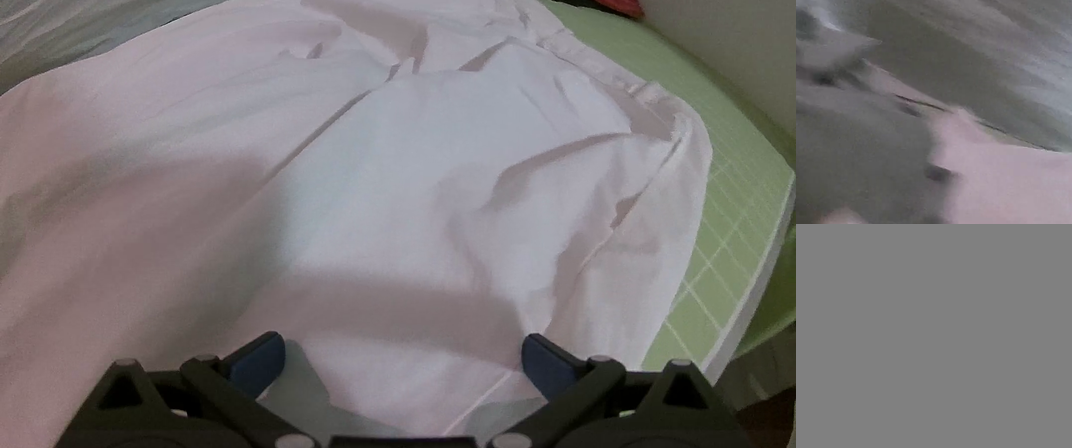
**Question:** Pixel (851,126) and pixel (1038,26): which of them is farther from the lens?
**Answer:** pixel (1038,26)

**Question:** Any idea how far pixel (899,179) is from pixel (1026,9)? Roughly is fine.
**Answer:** about 13 inches

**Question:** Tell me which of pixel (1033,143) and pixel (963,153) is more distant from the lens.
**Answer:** pixel (1033,143)

